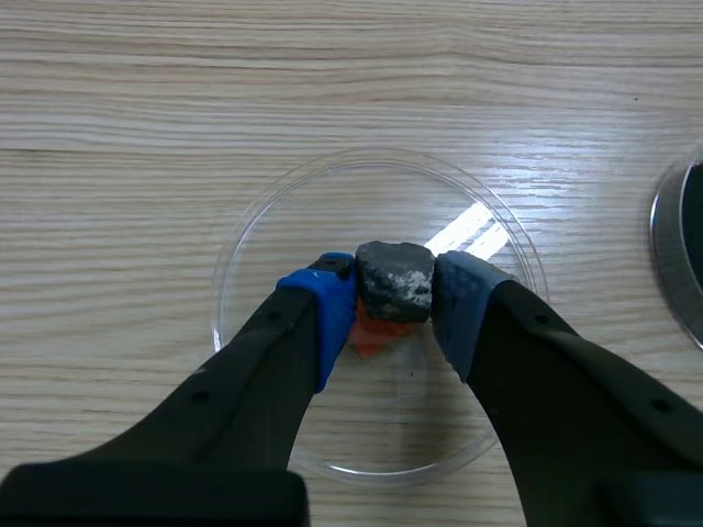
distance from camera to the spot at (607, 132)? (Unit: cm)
13.8 centimeters
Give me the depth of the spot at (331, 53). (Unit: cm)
14.4 centimeters
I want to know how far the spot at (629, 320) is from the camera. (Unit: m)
0.123 meters
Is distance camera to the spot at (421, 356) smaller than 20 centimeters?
Yes
